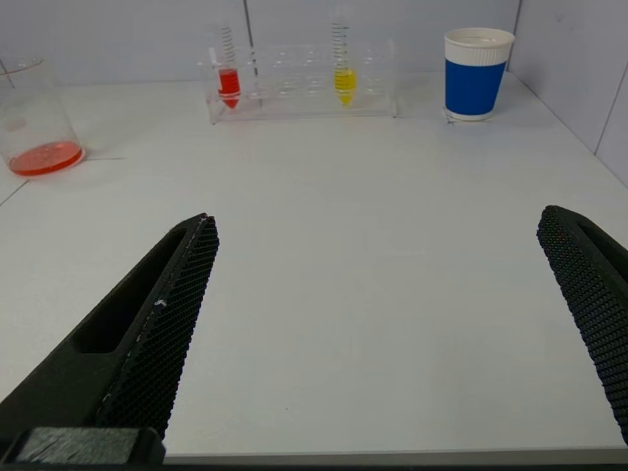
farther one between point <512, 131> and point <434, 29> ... point <434, 29>
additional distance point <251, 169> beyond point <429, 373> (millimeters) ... 211
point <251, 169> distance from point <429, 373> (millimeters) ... 290
